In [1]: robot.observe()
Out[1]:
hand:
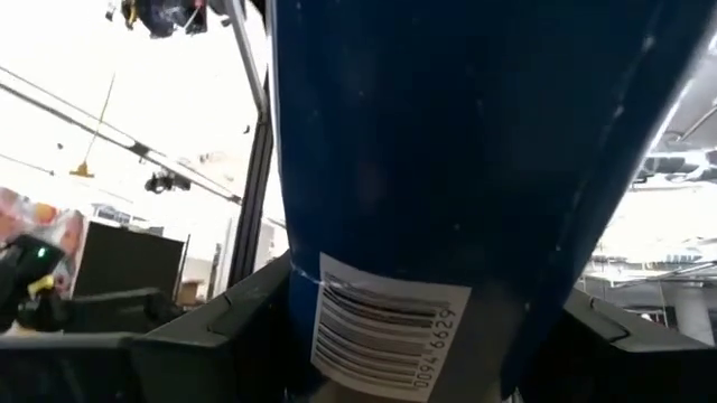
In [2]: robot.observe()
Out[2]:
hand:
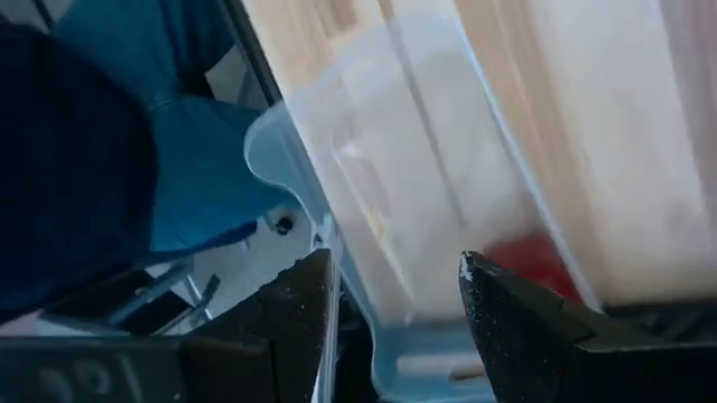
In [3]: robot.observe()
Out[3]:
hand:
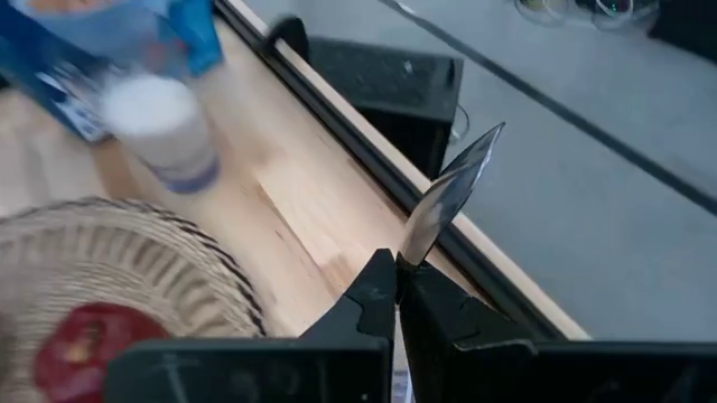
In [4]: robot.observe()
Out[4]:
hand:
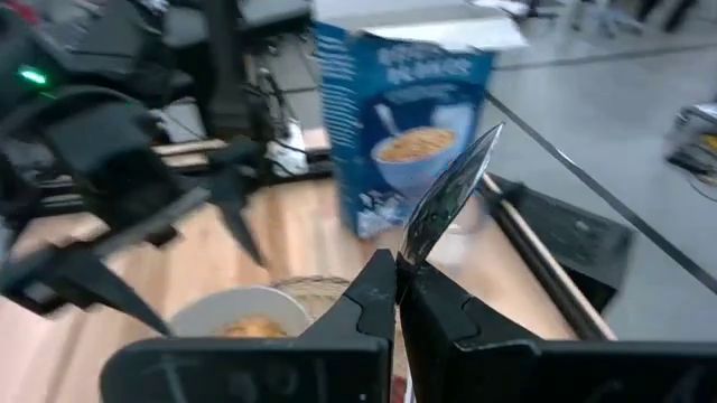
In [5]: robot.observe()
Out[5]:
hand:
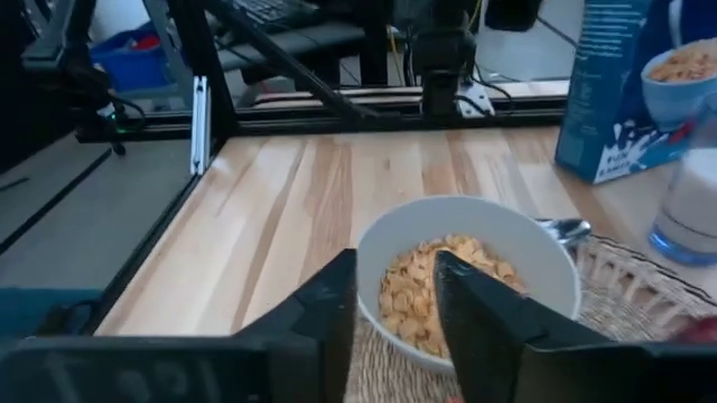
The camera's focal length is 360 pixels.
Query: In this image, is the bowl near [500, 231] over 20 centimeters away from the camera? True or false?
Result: true
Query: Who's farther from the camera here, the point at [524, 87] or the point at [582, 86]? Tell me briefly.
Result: That would be the point at [524, 87].
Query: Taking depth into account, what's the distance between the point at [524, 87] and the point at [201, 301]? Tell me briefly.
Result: It's about 68.1 centimeters.
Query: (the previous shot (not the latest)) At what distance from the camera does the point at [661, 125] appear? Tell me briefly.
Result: Depth: 266.3 centimeters.
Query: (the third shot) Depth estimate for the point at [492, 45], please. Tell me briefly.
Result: Roughly 194.7 centimeters from the viewpoint.
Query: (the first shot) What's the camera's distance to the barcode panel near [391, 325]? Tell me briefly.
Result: It's about 6.6 centimeters away.
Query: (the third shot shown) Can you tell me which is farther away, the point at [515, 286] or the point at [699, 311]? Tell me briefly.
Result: The point at [699, 311] is the more distant one.
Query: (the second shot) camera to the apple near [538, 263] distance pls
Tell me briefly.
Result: 24.1 centimeters or so.
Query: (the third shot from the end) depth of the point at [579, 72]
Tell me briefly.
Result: About 178.1 centimeters.
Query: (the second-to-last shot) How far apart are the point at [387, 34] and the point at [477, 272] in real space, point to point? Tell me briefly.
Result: I'd say 34.0 centimeters.
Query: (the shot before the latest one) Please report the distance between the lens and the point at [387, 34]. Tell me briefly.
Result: About 36.2 centimeters from the camera.
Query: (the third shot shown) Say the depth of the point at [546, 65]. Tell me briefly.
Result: It's 182.1 centimeters away.
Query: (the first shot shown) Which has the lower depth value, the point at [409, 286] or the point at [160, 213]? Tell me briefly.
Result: The point at [409, 286], I think.
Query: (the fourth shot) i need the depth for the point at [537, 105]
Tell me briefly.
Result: Estimated at 295.2 centimeters.
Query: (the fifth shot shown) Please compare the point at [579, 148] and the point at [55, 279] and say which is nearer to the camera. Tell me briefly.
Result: The point at [579, 148], it seems.
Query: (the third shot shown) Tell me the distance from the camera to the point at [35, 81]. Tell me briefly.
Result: Depth: 33.6 centimeters.
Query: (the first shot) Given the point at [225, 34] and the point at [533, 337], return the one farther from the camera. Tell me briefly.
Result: My answer is the point at [225, 34].
